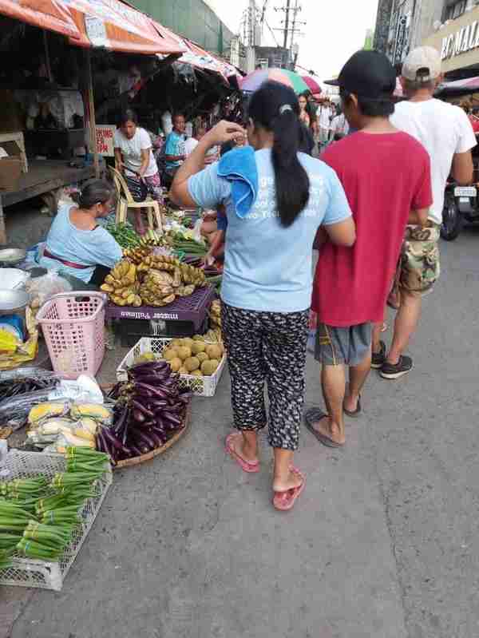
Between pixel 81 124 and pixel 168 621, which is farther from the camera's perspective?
pixel 81 124

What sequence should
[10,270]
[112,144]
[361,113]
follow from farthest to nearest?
[112,144] > [10,270] > [361,113]

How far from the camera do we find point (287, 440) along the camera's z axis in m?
2.42

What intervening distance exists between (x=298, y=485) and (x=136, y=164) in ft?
21.2

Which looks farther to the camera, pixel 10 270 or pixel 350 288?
pixel 10 270

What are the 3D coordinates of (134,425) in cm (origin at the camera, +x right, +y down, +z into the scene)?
(-63, 64, 286)

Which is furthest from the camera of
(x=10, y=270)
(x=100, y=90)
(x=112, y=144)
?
(x=100, y=90)

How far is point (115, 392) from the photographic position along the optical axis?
3150 millimetres

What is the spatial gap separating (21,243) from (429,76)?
4411 millimetres

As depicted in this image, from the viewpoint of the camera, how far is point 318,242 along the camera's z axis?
2.45 m

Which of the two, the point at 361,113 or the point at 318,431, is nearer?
the point at 361,113

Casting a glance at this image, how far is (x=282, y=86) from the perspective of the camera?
1839 millimetres

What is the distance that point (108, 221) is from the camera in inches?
266

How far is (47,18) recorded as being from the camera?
387cm

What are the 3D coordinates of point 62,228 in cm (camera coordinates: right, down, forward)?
(-147, -75, 397)

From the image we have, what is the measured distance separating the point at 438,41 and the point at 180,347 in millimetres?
29358

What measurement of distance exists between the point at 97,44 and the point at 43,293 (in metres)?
2.65

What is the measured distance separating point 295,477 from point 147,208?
6075 mm

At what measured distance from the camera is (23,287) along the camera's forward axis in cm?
387

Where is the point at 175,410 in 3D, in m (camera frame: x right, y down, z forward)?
(-0.41, 0.58, 3.03)

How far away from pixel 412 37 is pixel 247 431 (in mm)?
37524

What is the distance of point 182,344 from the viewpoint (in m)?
3.67

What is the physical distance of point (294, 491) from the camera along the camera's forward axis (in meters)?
2.57
